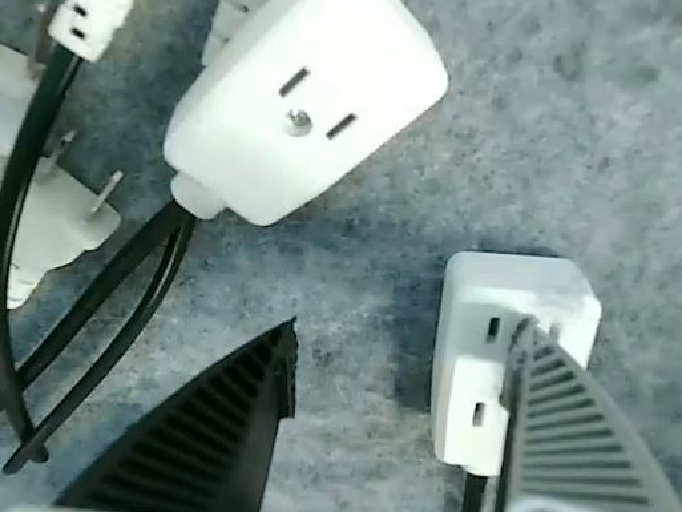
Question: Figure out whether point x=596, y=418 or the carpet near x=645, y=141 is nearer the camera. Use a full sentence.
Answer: Between the carpet near x=645, y=141 and point x=596, y=418, the one that comes first in depth is point x=596, y=418.

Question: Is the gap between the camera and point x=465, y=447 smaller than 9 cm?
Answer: no

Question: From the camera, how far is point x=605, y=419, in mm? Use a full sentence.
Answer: The range from the camera to point x=605, y=419 is 95 mm.

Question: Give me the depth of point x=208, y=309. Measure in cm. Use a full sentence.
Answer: Relative to the camera, point x=208, y=309 sits at a depth of 15.9 cm.

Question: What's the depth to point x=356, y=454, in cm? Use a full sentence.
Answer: The distance from the camera to point x=356, y=454 is 17.3 cm.

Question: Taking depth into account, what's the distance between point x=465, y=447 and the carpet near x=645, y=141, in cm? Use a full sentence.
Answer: The distance from point x=465, y=447 to the carpet near x=645, y=141 is 8.5 cm.

